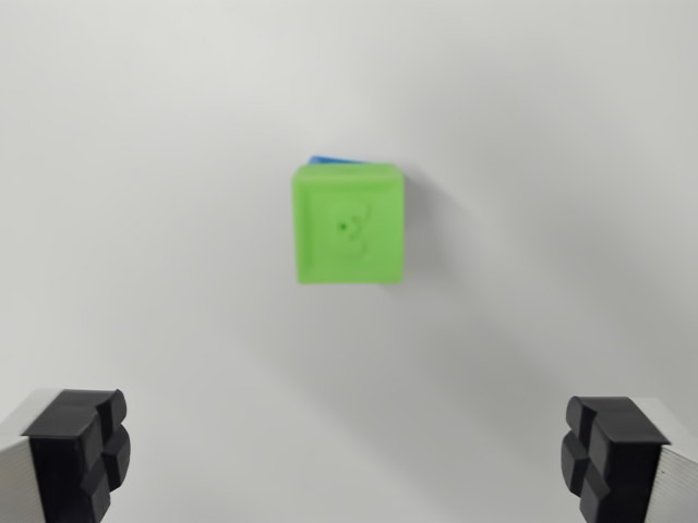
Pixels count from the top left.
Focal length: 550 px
How far does the camera sit from pixel column 598, row 118?
A. 36 centimetres
B. 53 centimetres
A. 36 centimetres
From where this photo was taken, how far away is pixel column 200, row 35?
A. 22 centimetres
B. 34 centimetres
B. 34 centimetres
Which of the two, pixel column 347, row 430 or pixel column 597, row 129, is further from the camera?
A. pixel column 597, row 129
B. pixel column 347, row 430
B. pixel column 347, row 430
Give me the direct distance from pixel column 200, row 35 to pixel column 598, row 118.
A. 26 centimetres
B. 38 centimetres
A. 26 centimetres
How far does pixel column 259, row 259 sit from pixel column 597, row 129?
A. 77 centimetres
B. 43 centimetres
C. 24 centimetres
D. 13 centimetres
C. 24 centimetres
How far away does pixel column 525, row 89 sit from the point where this was shot?
A. 70 centimetres
B. 139 centimetres
C. 18 centimetres
D. 35 centimetres
D. 35 centimetres
